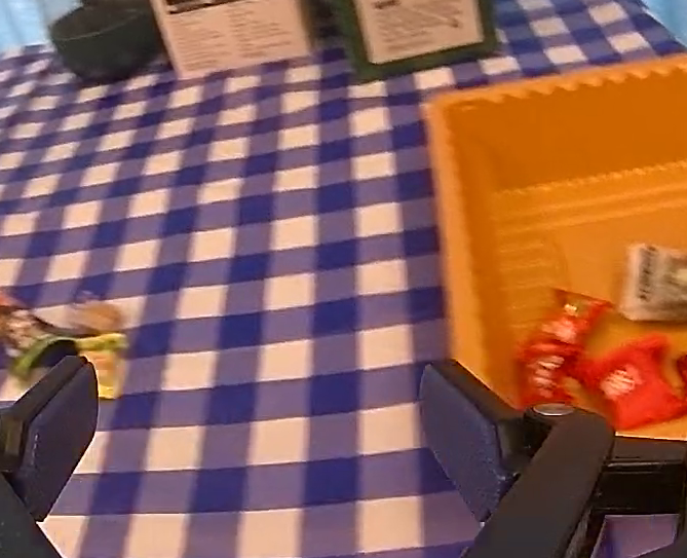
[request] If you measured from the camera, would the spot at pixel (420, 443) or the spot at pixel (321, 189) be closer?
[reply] The spot at pixel (420, 443)
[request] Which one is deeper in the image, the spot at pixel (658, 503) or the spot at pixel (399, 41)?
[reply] The spot at pixel (399, 41)
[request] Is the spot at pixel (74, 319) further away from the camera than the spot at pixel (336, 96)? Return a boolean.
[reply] False
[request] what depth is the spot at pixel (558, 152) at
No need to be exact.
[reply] 47 cm
